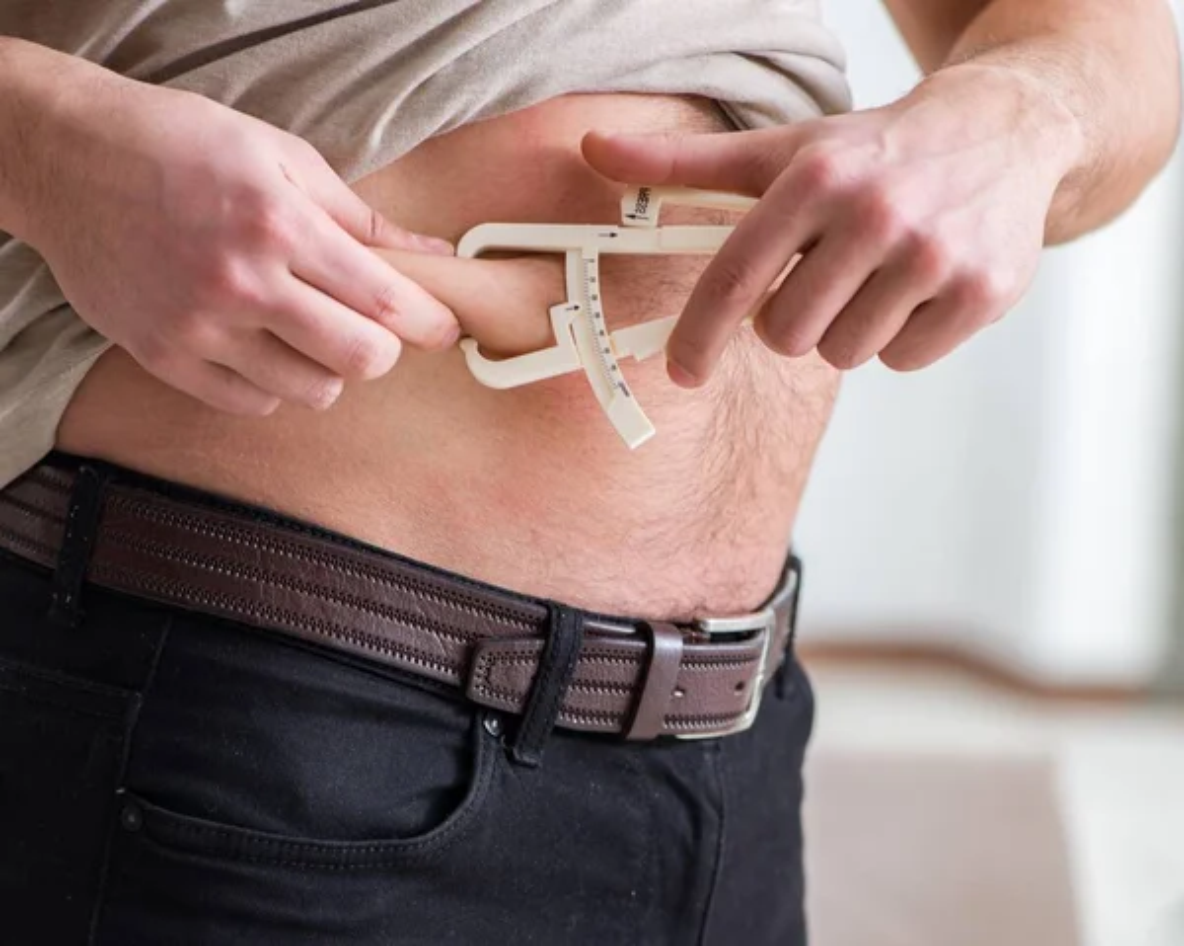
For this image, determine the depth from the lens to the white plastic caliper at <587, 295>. 77 cm
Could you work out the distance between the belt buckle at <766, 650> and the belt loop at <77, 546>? 25 cm
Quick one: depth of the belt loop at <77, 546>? 77 cm
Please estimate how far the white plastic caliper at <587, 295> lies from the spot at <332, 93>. 10 cm
